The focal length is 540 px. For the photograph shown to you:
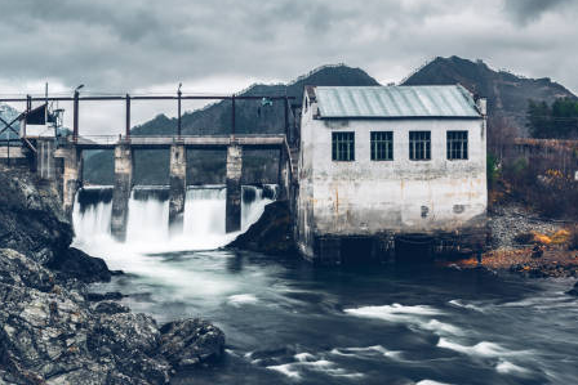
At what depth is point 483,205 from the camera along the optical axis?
122ft

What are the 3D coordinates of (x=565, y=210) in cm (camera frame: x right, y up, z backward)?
(2129, -141, -4255)

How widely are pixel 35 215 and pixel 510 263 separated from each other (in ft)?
99.2

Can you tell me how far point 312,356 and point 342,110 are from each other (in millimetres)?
22390

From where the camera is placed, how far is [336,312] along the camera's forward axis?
24.4m

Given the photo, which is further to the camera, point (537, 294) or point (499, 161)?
point (499, 161)

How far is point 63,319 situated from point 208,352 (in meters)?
4.94

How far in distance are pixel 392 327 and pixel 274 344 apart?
5230mm

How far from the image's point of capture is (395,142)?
36.6m

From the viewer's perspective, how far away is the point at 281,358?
57.3ft

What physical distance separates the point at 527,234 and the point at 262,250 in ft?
67.5

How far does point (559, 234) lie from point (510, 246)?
364cm

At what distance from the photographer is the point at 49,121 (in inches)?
2035

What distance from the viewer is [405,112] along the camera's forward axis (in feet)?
122

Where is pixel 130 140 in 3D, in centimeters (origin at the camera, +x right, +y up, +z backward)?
(-1613, 526, -5477)

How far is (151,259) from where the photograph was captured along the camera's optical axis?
43304 mm

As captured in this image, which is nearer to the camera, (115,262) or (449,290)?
(449,290)

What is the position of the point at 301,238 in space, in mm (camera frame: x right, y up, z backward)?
(934, -3609, -41996)

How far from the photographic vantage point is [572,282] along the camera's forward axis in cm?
2939

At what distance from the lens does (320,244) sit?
120 feet

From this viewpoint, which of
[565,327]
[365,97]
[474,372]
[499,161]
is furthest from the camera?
[499,161]

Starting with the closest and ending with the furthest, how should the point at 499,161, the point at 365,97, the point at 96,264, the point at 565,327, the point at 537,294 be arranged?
the point at 565,327, the point at 537,294, the point at 96,264, the point at 365,97, the point at 499,161

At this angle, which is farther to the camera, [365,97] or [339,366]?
[365,97]
